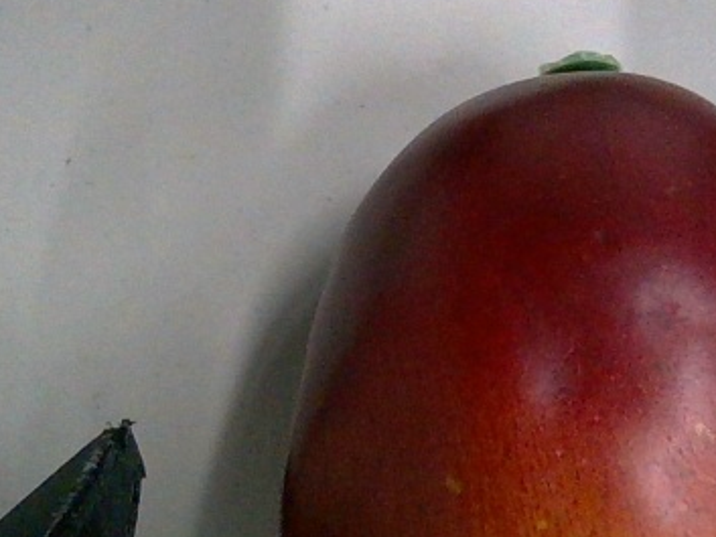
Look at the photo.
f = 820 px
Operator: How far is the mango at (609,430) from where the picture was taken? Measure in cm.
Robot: 6.6
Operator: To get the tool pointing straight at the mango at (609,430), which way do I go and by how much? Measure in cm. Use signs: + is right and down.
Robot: 0.9, -2.5
